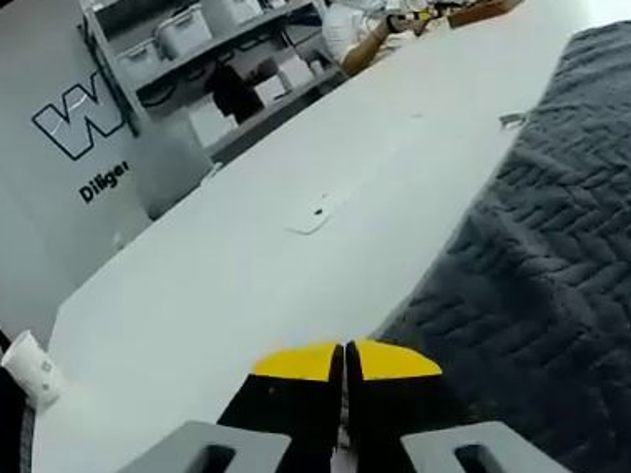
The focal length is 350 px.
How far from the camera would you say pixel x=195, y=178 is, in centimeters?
157.5 centimeters
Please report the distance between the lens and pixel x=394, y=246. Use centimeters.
26.7 centimeters
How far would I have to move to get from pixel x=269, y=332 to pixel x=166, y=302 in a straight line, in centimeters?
20.3 centimeters
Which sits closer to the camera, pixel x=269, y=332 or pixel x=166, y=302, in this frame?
Pixel x=269, y=332
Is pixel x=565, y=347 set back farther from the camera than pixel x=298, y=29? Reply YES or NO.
NO
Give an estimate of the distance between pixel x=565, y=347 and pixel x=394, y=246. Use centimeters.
15.8 centimeters
